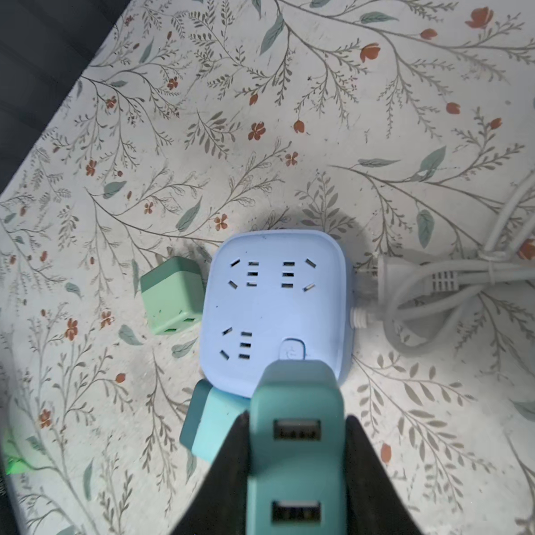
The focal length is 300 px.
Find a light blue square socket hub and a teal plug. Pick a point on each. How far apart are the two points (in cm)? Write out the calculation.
Light blue square socket hub: pixel (280, 292), depth: about 18.5 cm
Teal plug: pixel (298, 493), depth: about 7.6 cm
Gap across the image: about 3.8 cm
Depth gap = 18.5 - 7.6 = 10.9 cm
Total distance = sqrt(gap across the image^2 + depth gap^2) = sqrt(3.8^2 + 10.9^2) = 11.5 cm
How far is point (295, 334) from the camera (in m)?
0.176
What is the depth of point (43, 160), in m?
0.371
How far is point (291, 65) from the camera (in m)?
0.258
